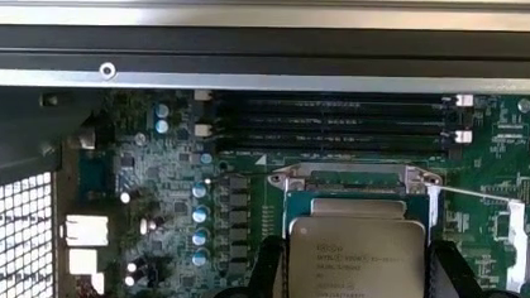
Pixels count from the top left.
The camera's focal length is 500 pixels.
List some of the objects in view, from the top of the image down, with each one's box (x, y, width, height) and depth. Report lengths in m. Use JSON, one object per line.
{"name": "black RAM slot", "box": [214, 91, 239, 15], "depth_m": 0.293}
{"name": "black RAM slot", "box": [214, 107, 246, 18], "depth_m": 0.293}
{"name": "white plastic connector", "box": [194, 124, 19, 14], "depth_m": 0.279}
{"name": "black RAM slot", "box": [218, 143, 227, 16], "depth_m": 0.296}
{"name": "metal CPU socket bracket", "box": [268, 163, 175, 31], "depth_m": 0.293}

